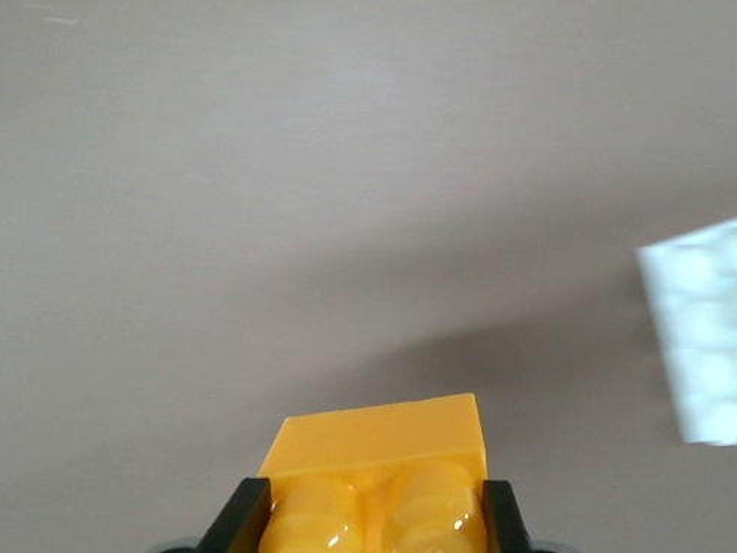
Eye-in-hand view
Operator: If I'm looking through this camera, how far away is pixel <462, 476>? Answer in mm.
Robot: Pixel <462, 476> sits about 148 mm away.
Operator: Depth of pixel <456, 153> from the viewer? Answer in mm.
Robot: That's 317 mm.
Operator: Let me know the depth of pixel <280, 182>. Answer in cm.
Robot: I'd estimate 32.6 cm.
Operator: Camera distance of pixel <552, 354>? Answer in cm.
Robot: About 33.4 cm from the camera.
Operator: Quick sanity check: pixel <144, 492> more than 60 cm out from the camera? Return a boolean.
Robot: False
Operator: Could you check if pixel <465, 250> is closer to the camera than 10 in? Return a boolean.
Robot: False
